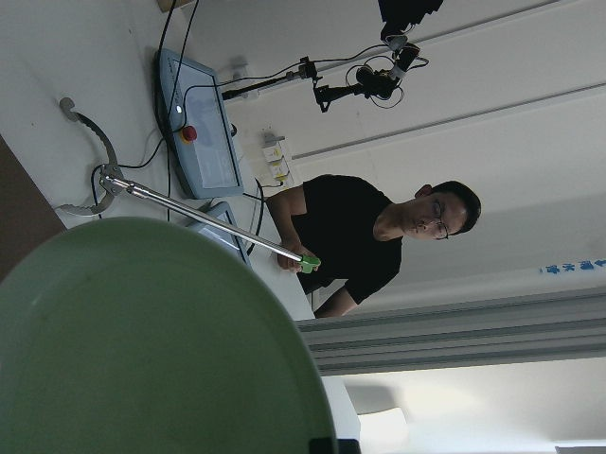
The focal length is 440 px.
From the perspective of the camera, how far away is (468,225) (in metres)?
1.48

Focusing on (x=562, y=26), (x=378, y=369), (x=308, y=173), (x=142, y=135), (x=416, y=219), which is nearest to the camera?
(x=378, y=369)

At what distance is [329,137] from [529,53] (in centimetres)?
104.2

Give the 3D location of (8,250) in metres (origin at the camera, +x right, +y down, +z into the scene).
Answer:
(-0.270, 0.020, 0.403)

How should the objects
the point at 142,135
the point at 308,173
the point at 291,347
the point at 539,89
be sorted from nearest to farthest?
the point at 291,347 → the point at 142,135 → the point at 539,89 → the point at 308,173

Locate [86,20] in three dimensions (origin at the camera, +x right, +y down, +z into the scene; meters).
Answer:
(-0.344, -0.332, 0.696)

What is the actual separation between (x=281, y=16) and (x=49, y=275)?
221.6 centimetres

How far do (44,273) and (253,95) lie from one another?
2310 mm

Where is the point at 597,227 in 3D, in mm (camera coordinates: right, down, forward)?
(1622, -7, 2409)

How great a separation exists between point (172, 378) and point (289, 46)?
2246 mm

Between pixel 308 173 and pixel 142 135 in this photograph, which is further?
pixel 308 173

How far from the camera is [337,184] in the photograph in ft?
5.11

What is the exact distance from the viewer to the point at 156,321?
186 millimetres

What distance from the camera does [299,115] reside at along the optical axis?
7.843 ft

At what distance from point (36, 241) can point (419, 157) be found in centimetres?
221.3

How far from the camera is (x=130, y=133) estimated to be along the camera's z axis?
2.453ft

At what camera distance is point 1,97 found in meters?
0.53

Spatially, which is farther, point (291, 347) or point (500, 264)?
point (500, 264)

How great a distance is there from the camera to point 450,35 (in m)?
2.05

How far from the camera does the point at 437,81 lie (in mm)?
2180

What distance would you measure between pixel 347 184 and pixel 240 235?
720 millimetres

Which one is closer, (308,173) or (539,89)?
(539,89)

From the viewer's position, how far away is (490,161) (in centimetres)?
234.2
